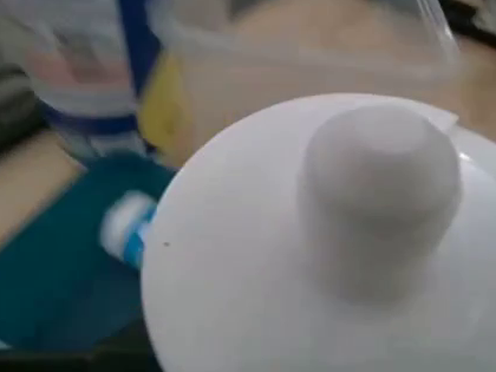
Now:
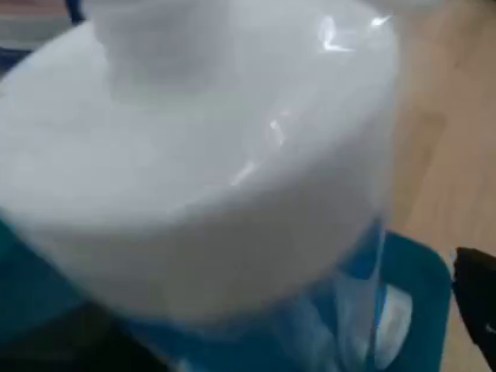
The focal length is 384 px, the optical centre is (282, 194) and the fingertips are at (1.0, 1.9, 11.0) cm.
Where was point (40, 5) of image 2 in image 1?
[112, 82]
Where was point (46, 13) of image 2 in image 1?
[116, 88]
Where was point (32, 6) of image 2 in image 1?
[105, 83]
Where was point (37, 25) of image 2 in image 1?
[108, 97]
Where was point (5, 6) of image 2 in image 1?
[85, 84]
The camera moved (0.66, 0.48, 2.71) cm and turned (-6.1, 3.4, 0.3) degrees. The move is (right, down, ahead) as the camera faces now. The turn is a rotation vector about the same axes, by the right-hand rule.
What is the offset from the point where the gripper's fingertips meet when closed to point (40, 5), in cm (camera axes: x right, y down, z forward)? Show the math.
In image 1: (112, 82)
Lens distortion: small
Corrected for the turn = (112, 82) rotated by (6.1, -3.4, -0.3) degrees = (76, 33)
Shift in x = 76 - 40 = 36 px
Pixels from centre = 76 - 282 = -206 px
Depth = (focal length * move right - pixels from centre * move ahead) / shift = (384 * 0.66 - (-206) * 2.71) / 36 = (253.44 - (-558.26)) / 36 = 811.7 / 36 = 22.5 cm
Right of the camera: about -14.4 cm
Down from the camera: about -11.2 cm
Offset = (right, down, depth) - fingertips = (-14.4, -11.2, 22.5) - (1.0, 1.9, 11.0) = (-15.4, -13.1, 11.5) cm
Between the fingers? no
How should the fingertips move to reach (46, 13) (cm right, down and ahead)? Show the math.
In image 1: (116, 88)
Lens distortion: small
Corrected for the turn = (116, 88) rotated by (6.1, -3.4, -0.3) degrees = (81, 40)
Shift in x = 81 - 46 = 35 px
Pixels from centre = 81 - 282 = -201 px
Depth = (focal length * move right - pixels from centre * move ahead) / shift = (384 * 0.66 - (-201) * 2.71) / 35 = (253.44 - (-544.71)) / 35 = 798.15 / 35 = 22.8 cm
Right of the camera: about -14.2 cm
Down from the camera: about -10.9 cm
Offset = (right, down, depth) - fingertips = (-14.2, -10.9, 22.8) - (1.0, 1.9, 11.0) = (-15.2, -12.8, 11.8) cm
Between the fingers? no
